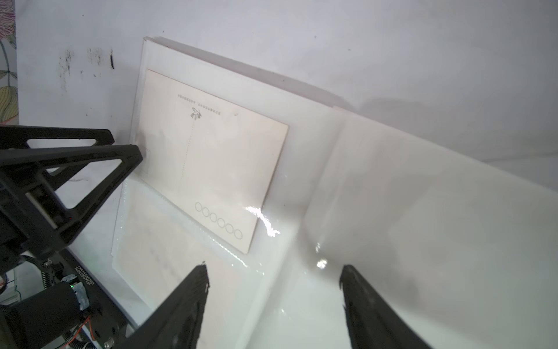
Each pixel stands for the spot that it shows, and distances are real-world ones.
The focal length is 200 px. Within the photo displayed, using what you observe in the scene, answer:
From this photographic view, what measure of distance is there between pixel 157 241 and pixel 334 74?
8.18 inches

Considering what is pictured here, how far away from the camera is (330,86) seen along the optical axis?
116mm

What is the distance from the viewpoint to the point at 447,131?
9.7 cm

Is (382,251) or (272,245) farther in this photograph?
(272,245)

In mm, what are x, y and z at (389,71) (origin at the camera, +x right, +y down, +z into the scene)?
(63, -48, 104)

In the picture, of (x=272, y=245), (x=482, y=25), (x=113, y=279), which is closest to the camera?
(x=482, y=25)

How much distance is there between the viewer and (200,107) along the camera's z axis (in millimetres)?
154

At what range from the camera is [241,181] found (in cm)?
14.2

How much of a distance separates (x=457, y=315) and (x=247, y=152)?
0.146 metres

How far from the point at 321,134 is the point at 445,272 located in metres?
0.094

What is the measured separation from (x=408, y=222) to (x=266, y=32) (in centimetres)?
13.8

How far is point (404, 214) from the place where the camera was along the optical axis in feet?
0.348

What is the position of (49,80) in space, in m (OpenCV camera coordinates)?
(-0.315, -0.115, 0.274)

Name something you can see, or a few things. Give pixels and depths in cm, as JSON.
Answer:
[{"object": "cream card", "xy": [217, 156], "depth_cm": 15.0}]

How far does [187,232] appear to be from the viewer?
0.172 meters

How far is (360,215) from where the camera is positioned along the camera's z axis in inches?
4.53

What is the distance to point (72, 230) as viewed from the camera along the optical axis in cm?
13.4

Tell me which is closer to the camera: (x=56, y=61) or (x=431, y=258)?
(x=431, y=258)
